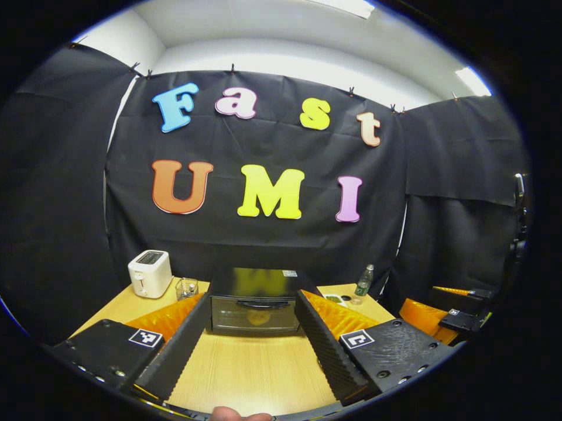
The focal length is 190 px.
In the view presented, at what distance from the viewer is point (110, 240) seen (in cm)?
65.1

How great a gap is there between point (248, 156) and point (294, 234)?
1.700 feet

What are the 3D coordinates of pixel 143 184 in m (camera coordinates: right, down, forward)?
(-0.671, -0.153, 0.734)

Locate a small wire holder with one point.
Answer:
(186, 287)

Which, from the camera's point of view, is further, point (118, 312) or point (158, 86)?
point (158, 86)

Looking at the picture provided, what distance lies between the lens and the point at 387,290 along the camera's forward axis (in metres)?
1.018

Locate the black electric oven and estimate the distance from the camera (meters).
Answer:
[254,299], 0.421 meters

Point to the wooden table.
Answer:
[248, 374]

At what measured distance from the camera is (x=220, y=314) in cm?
41.9

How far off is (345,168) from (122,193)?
1.217 metres

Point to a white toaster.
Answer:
(150, 273)

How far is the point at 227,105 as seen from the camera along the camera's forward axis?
0.835 meters

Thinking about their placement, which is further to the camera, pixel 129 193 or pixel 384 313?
pixel 129 193

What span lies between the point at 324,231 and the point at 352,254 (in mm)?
244

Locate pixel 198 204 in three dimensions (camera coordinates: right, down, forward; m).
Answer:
(-0.401, -0.032, 0.845)

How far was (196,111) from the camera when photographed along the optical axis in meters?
0.798

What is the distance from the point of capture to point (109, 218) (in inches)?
25.55

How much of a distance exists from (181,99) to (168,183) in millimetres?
564

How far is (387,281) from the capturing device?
1046mm

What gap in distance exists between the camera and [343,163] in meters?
1.010

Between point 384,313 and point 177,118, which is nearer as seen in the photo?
point 384,313
